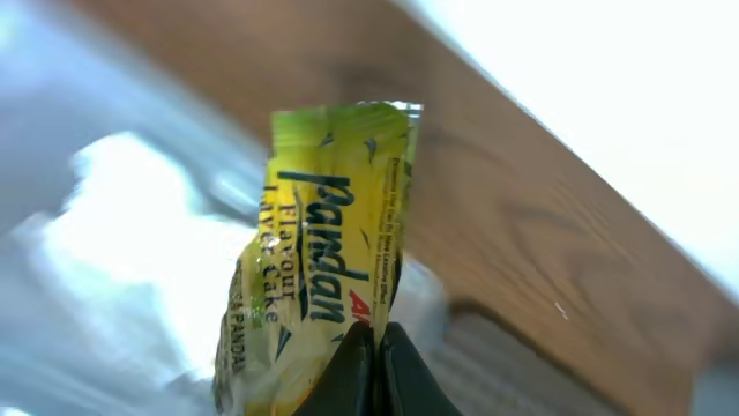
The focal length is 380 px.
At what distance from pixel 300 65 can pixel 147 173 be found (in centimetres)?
13.7

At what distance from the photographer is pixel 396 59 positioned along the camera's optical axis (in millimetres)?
324

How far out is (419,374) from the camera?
65mm

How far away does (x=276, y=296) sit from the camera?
10.2 centimetres

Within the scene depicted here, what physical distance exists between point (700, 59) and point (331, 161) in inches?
11.59

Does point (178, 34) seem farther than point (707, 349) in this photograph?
No

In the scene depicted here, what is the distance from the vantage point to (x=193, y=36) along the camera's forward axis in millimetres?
264

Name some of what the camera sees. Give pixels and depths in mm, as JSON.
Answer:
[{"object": "yellow-green snack wrapper", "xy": [329, 231], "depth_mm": 93}]

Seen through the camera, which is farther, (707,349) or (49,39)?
(707,349)

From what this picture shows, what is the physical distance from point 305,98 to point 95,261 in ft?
0.583

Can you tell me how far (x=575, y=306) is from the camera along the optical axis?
366 mm

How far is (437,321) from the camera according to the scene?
30.8 cm

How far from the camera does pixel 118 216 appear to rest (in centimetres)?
23.3

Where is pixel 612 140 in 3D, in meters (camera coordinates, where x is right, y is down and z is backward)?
(0.224, -0.065, -0.347)

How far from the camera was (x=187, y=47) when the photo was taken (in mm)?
261

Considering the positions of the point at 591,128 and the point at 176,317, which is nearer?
the point at 176,317

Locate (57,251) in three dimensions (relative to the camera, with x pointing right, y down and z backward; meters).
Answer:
(-0.188, 0.025, -0.220)

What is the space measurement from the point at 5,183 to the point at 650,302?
565mm
